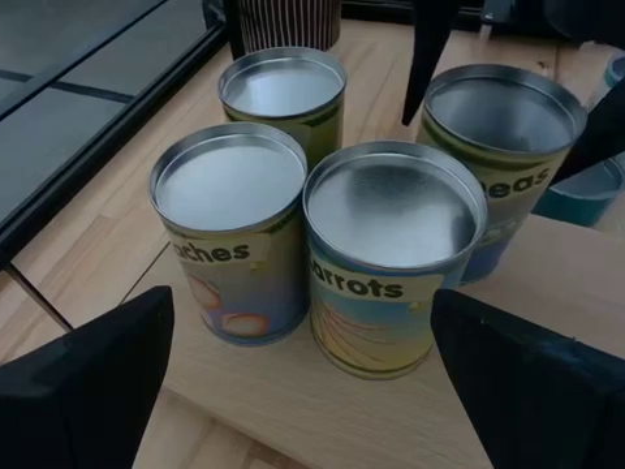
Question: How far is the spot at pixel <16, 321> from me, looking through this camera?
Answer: Around 292 mm.

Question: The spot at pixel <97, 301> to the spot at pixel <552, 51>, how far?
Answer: Close to 550 mm.

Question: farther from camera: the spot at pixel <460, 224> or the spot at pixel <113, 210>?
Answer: the spot at pixel <113, 210>

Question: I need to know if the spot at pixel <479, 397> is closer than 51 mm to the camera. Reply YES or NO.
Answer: NO

